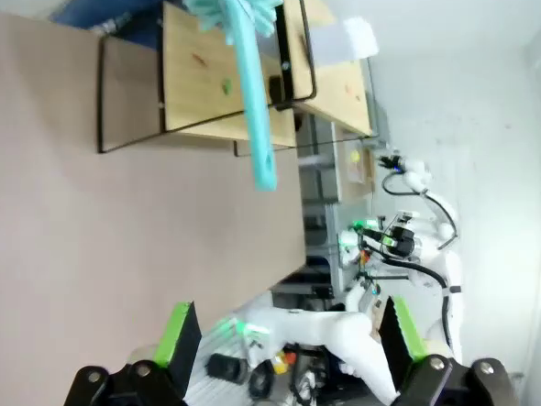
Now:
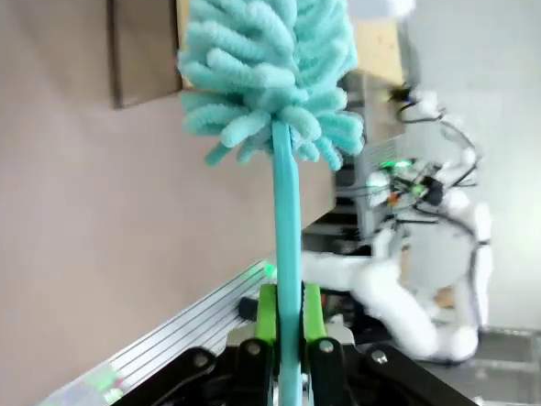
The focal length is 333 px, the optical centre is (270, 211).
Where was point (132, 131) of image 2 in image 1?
[112, 177]
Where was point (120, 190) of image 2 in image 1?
[98, 233]
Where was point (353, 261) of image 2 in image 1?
[325, 315]
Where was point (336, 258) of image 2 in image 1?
[307, 313]
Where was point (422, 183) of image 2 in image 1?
[392, 235]
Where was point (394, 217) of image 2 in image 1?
[365, 274]
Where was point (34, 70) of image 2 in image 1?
[25, 105]
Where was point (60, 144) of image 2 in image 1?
[44, 182]
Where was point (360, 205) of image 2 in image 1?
[332, 263]
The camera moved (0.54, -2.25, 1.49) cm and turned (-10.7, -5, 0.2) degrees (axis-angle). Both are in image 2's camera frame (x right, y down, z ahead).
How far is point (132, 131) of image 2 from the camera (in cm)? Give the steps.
Same point in image 1: (112, 177)
Lens distortion: too large to triangulate
Depth by eye ≈ 49.2 cm
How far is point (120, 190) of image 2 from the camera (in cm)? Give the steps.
Same point in image 1: (98, 233)
Lens distortion: too large to triangulate
Depth by eye ≈ 48.4 cm
